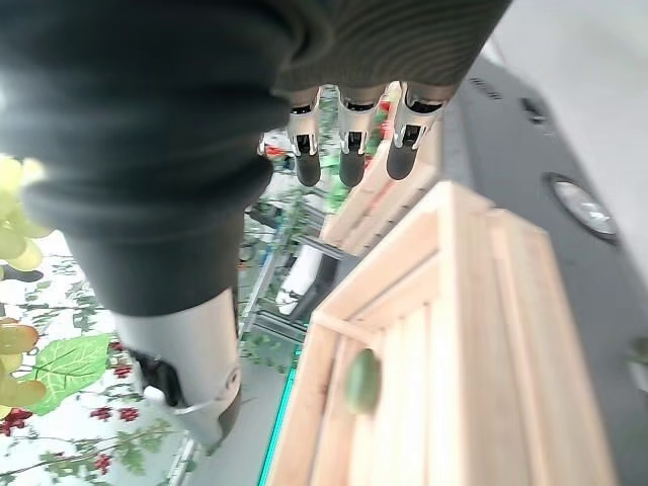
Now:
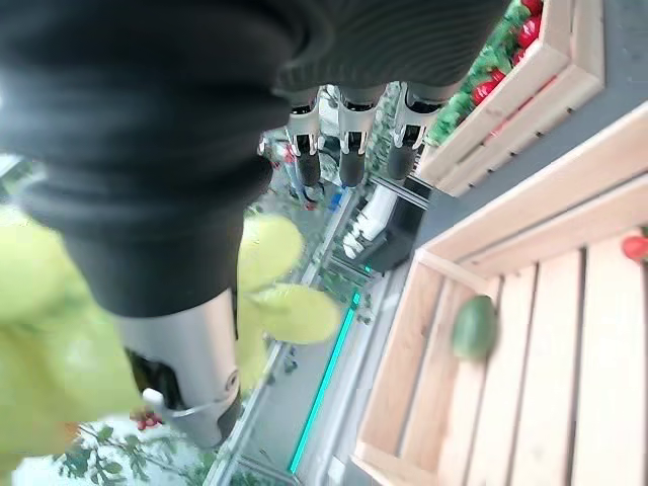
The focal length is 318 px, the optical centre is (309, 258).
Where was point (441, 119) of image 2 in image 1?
[335, 194]
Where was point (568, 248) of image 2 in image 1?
[418, 303]
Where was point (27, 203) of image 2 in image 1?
on the gripper
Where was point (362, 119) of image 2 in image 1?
on the gripper
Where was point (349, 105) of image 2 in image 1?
on the gripper
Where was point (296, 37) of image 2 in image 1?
on the gripper
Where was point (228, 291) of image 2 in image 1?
on the gripper
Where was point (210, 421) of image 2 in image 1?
on the gripper
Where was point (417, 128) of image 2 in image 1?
on the gripper
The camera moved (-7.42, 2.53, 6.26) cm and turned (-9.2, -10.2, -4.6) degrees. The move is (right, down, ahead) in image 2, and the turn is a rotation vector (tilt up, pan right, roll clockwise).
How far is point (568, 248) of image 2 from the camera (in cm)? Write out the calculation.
Match in image 1: (418, 303)
Lens distortion: small
With the camera's turn undone = (418, 303) rotated by (9.2, 10.2, 4.6) degrees = (482, 265)
Parallax in x = 482 - 568 = -86 px
Pixels from centre = 482 - 309 = 173 px
Depth = (focal length × move right - pixels from centre × move ahead) / parallax = (318 × (-7.42) - 173 × 6.26) / (-86) = (-2359.56 - 1082.98) / (-86) = -3442.54 / (-86) = 40.0 cm
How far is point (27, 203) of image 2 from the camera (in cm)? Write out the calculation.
Match in image 1: it moves with the camera, so can't triangulate
Estimated depth ≈ 5.3 cm
